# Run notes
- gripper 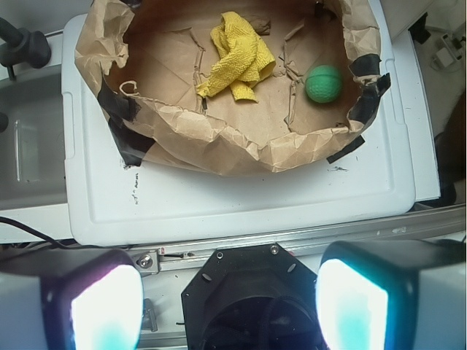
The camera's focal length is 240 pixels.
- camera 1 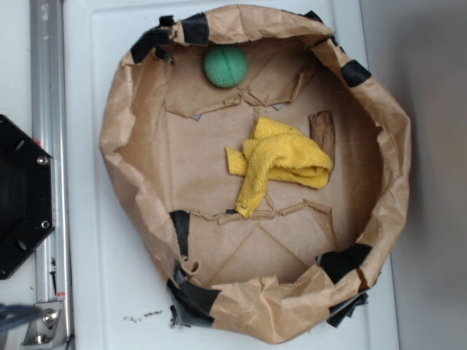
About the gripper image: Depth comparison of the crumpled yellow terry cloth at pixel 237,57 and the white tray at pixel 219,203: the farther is the white tray.
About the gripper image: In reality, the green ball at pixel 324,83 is 39 mm wide.
